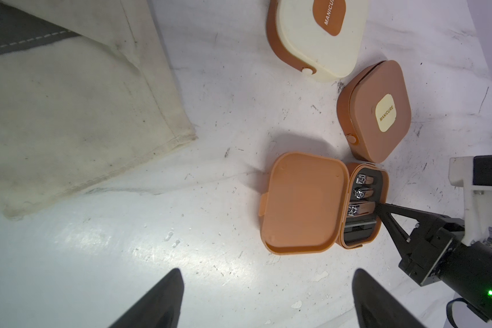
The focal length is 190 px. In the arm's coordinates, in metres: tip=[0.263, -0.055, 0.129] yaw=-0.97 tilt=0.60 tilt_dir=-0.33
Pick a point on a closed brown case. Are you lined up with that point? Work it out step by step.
Closed brown case: pixel (375, 110)
Going straight down, the gripper lands at: (215, 211)
Error right in the picture ≈ 0.199 m
Error up in the picture ≈ 0.101 m
Picture right, in the arm's axes = (cos(yaw), sin(yaw)) = (cos(-0.97), sin(-0.97)) = (0.565, -0.825)
Picture up, in the arm's axes = (-sin(yaw), cos(yaw)) = (0.825, 0.565)
Move = error right · picture right + error up · picture up = 0.199 · (0.565, -0.825) + 0.101 · (0.825, 0.565) = (0.196, -0.107) m
Goal = tip + move = (0.263, -0.055) + (0.196, -0.107) = (0.459, -0.162) m
Length of the move = √(0.196² + (-0.107)²) = 0.223 m
Lined up (within 0.02 m)? 0.223 ≥ 0.02, so no
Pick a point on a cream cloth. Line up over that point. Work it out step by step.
Cream cloth: pixel (73, 104)
Going straight down, the gripper lands at: (215, 211)
Error right in the picture ≈ -0.094 m
Error up in the picture ≈ 0.089 m
Picture right, in the arm's axes = (cos(yaw), sin(yaw)) = (cos(-0.97), sin(-0.97)) = (0.565, -0.825)
Picture up, in the arm's axes = (-sin(yaw), cos(yaw)) = (0.825, 0.565)
Move = error right · picture right + error up · picture up = -0.094 · (0.565, -0.825) + 0.089 · (0.825, 0.565) = (0.020, 0.128) m
Goal = tip + move = (0.263, -0.055) + (0.020, 0.128) = (0.283, 0.073) m
Length of the move = √(0.020² + 0.128²) = 0.130 m
Already lined up (within 0.02 m)? 0.130 ≥ 0.02, so no
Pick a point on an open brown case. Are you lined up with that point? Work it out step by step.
Open brown case: pixel (303, 203)
Going straight down, the gripper lands at: (215, 211)
Error right in the picture ≈ 0.099 m
Error up in the picture ≈ -0.002 m
Picture right, in the arm's axes = (cos(yaw), sin(yaw)) = (cos(-0.97), sin(-0.97)) = (0.565, -0.825)
Picture up, in the arm's axes = (-sin(yaw), cos(yaw)) = (0.825, 0.565)
Move = error right · picture right + error up · picture up = 0.099 · (0.565, -0.825) + (-0.002) · (0.825, 0.565) = (0.054, -0.083) m
Goal = tip + move = (0.263, -0.055) + (0.054, -0.083) = (0.317, -0.138) m
Length of the move = √(0.054² + (-0.083)²) = 0.099 m
Lined up (within 0.02 m)? 0.099 ≥ 0.02, so no
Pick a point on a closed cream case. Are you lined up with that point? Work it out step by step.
Closed cream case: pixel (315, 38)
Going straight down, the gripper lands at: (215, 211)
Error right in the picture ≈ 0.096 m
Error up in the picture ≈ 0.159 m
Picture right, in the arm's axes = (cos(yaw), sin(yaw)) = (cos(-0.97), sin(-0.97)) = (0.565, -0.825)
Picture up, in the arm's axes = (-sin(yaw), cos(yaw)) = (0.825, 0.565)
Move = error right · picture right + error up · picture up = 0.096 · (0.565, -0.825) + 0.159 · (0.825, 0.565) = (0.185, 0.011) m
Goal = tip + move = (0.263, -0.055) + (0.185, 0.011) = (0.448, -0.044) m
Length of the move = √(0.185² + 0.011²) = 0.185 m
Lined up (within 0.02 m)? 0.185 ≥ 0.02, so no
